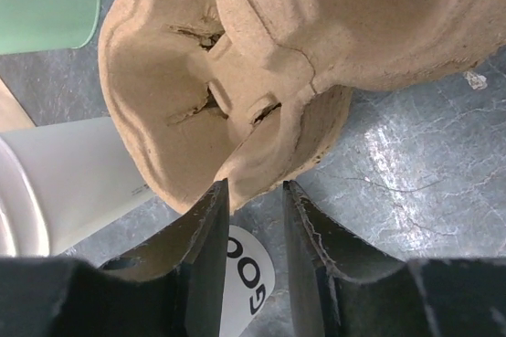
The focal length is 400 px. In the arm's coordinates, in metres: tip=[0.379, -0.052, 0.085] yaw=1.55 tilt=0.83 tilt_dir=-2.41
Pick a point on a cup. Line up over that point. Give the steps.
Cup: at (17, 191)
Where the gripper would land: (255, 189)
Offset right in the picture: about -0.124 m
Offset up in the picture: about -0.023 m
Picture right, in the arm's axes = (cos(yaw), sin(yaw)) = (cos(1.55), sin(1.55)) = (0.021, 1.000)
Picture up, in the arm's axes = (-sin(yaw), cos(yaw)) = (-1.000, 0.021)
Move = offset right * picture right + offset up * picture up = -0.124 * (0.021, 1.000) + (-0.023) * (-1.000, 0.021) = (0.020, -0.124) m
New position = tip + move = (0.379, -0.052) + (0.020, -0.124) = (0.399, -0.176) m
Distance to move = sqrt(0.020^2 + (-0.124)^2) = 0.126 m
Lined up to begin with (within 0.02 m)? 0.126 >= 0.02, so no
